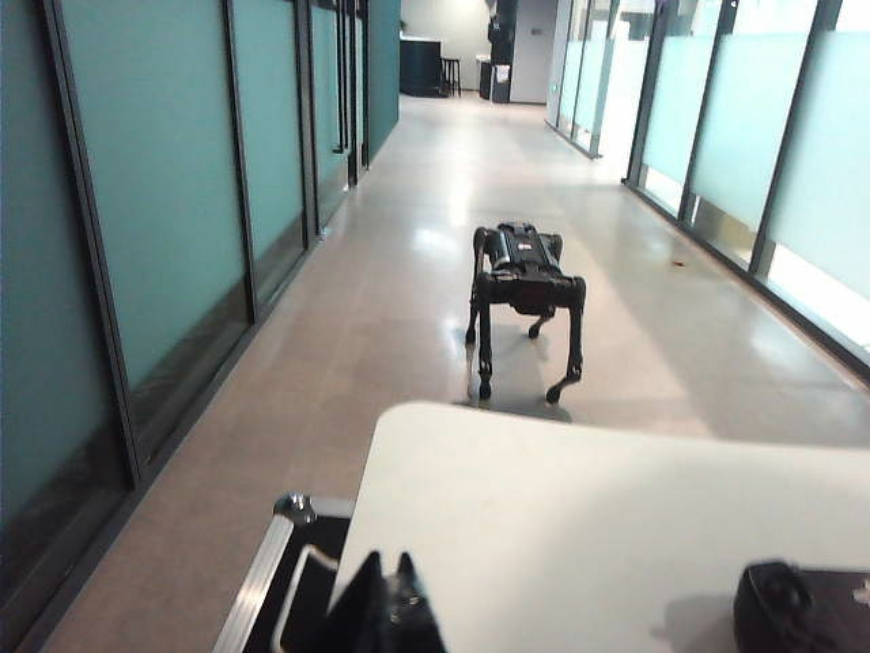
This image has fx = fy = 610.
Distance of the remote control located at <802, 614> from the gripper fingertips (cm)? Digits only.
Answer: 38.1
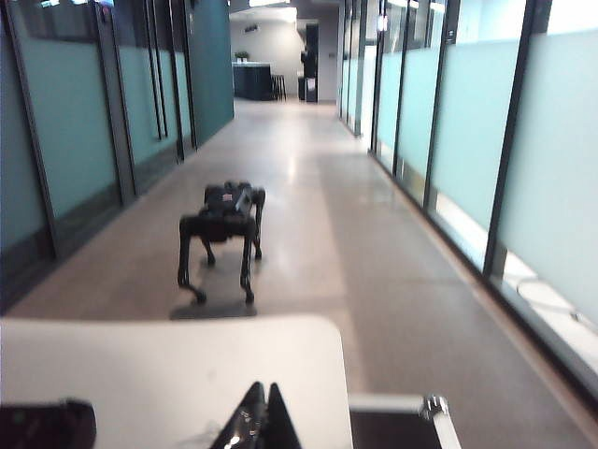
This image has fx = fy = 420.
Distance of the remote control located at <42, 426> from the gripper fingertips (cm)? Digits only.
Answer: 41.9
